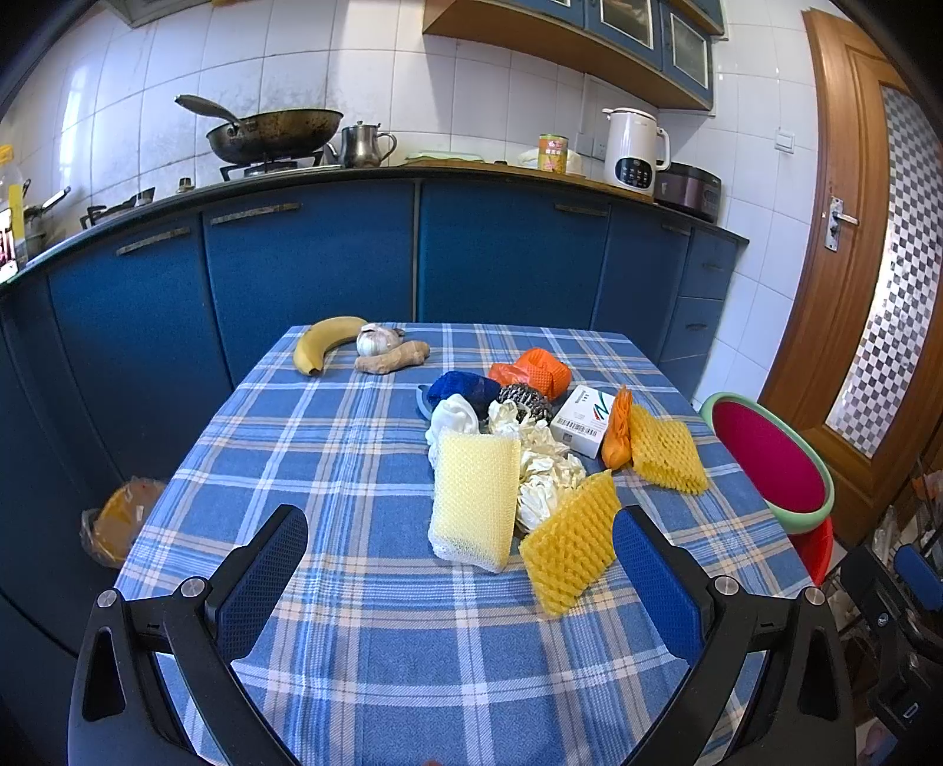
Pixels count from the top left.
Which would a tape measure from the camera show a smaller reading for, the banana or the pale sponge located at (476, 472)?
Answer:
The pale sponge.
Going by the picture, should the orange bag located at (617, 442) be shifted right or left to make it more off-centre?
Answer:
Right.
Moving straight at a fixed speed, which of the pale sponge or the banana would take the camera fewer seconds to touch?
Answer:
The pale sponge.
